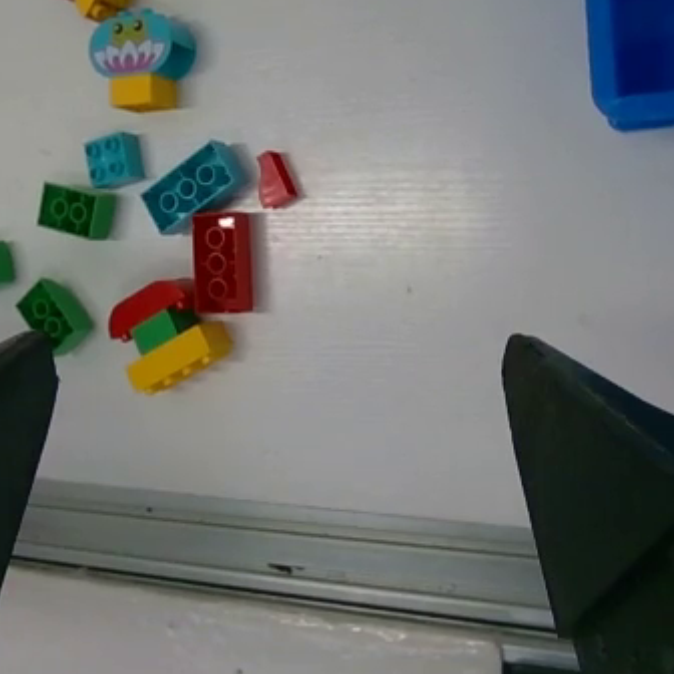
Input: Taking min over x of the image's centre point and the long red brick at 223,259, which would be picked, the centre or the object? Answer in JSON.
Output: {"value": "the object"}
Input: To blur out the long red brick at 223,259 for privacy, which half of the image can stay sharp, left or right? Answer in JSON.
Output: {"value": "right"}
